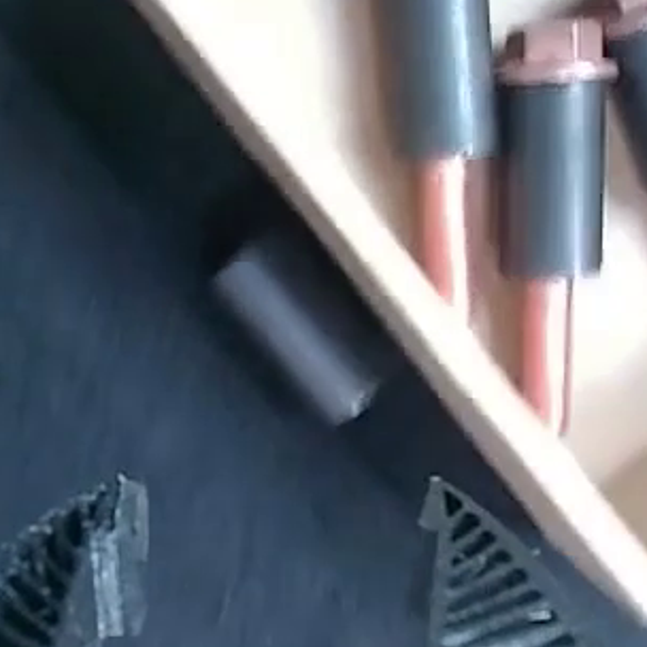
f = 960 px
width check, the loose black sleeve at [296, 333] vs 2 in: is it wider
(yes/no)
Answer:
no
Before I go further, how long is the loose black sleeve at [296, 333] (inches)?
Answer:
roughly 1.5 in
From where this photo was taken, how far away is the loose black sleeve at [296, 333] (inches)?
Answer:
roughly 7.0 in
